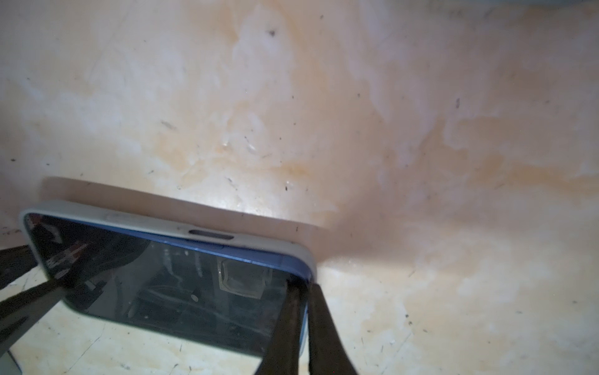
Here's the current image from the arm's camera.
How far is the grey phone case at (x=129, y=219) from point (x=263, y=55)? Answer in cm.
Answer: about 9.5 cm
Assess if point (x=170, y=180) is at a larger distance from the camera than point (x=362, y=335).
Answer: nope
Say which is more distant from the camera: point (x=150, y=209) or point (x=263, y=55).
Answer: point (x=150, y=209)
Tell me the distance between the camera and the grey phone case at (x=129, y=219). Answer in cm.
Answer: about 10.1 cm
